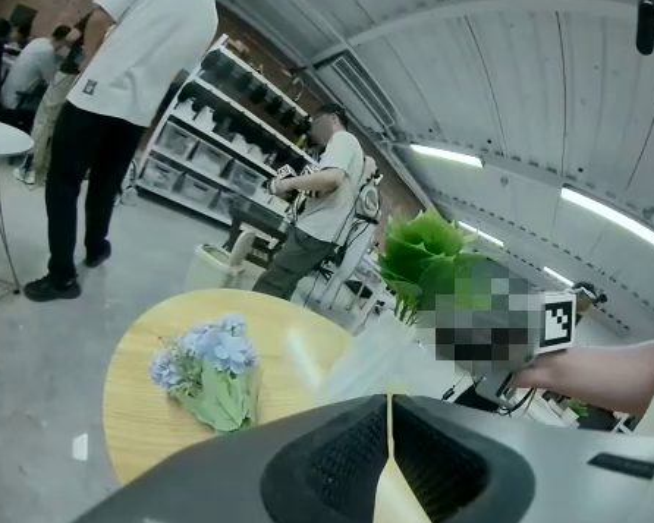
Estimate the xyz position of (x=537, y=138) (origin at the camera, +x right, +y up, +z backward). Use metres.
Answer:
(2.048, 1.390, -1.514)

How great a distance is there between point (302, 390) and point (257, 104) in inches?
123.52

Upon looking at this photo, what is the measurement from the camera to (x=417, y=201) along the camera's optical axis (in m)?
5.03

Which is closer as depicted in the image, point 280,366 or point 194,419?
point 194,419

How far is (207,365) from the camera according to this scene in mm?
210

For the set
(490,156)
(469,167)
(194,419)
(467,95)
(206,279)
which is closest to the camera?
(194,419)

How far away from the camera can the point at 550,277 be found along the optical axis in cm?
307.1

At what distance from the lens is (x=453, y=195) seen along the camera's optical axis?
4327 millimetres

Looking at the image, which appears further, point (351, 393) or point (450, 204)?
point (450, 204)

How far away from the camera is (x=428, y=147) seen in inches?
106.85

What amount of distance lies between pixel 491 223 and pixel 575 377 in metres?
4.78

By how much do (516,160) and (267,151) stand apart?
10.390ft

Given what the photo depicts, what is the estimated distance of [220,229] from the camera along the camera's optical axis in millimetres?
2963

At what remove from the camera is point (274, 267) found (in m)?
1.25

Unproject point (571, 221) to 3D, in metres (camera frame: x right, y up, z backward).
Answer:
(3.292, 0.691, -1.921)

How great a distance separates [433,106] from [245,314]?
10.687 feet

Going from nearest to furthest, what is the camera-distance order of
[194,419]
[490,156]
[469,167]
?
[194,419], [490,156], [469,167]

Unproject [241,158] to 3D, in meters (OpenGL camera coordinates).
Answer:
(-1.108, 1.284, -2.752)

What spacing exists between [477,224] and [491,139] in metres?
2.48

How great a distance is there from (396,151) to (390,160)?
21.1 cm

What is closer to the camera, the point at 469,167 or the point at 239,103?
the point at 239,103

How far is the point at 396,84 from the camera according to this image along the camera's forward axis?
2.49 metres

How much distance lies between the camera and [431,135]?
3035 mm
